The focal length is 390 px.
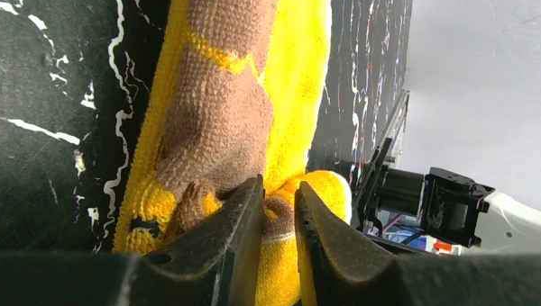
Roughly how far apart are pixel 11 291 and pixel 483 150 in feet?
2.778

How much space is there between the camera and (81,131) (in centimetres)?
9.2

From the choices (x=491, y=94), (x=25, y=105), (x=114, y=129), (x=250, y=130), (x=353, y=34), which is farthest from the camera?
(x=491, y=94)

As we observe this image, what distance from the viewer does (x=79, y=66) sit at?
88 mm

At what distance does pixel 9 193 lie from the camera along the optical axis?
7.8cm

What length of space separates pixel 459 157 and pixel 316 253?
0.796 meters

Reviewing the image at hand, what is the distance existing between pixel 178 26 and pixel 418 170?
2.686 feet

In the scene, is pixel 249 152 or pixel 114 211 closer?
pixel 114 211

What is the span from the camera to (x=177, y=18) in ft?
0.325

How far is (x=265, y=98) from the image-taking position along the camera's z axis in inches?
5.25

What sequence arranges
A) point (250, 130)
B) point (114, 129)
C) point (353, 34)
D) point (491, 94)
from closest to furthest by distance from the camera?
point (114, 129) < point (250, 130) < point (353, 34) < point (491, 94)

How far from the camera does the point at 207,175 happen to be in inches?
4.48

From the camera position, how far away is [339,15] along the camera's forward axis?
26.4 cm

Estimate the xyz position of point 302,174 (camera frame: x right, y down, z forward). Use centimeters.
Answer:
(1.6, 1.0, 18.9)

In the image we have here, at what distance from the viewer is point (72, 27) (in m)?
0.084

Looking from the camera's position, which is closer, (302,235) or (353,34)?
(302,235)

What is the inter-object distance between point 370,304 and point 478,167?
0.839m

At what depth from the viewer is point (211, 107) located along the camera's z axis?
104mm

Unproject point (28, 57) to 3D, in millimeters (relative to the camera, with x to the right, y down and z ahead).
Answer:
(-48, -19, 77)

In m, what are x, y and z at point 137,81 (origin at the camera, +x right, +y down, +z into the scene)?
(-0.036, -0.019, 0.105)

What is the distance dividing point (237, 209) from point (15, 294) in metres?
0.080

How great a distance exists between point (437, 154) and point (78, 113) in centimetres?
81.3
